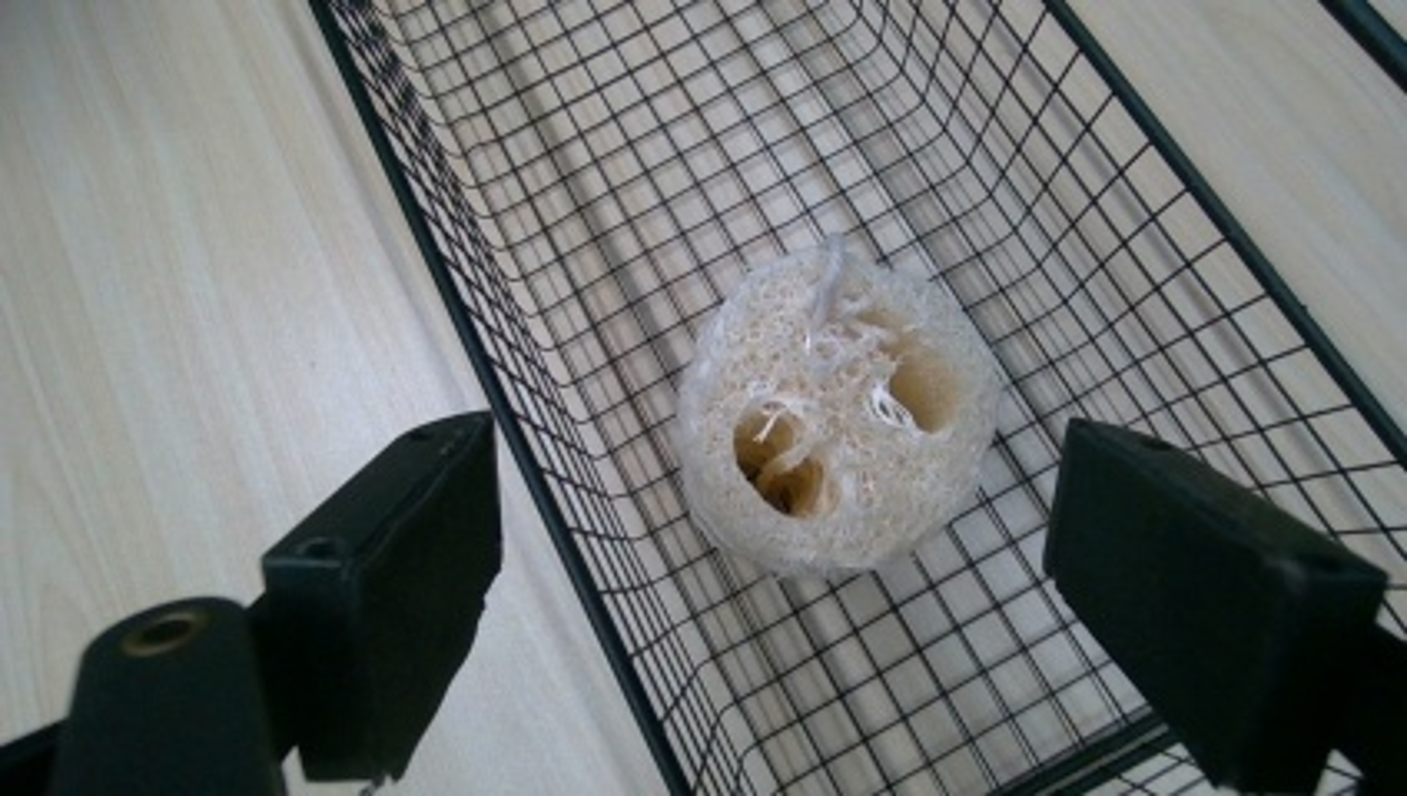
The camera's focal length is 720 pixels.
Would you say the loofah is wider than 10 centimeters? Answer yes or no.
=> no
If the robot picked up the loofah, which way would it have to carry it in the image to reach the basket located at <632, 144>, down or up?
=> up
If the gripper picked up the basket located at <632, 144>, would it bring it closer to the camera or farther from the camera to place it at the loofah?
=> closer
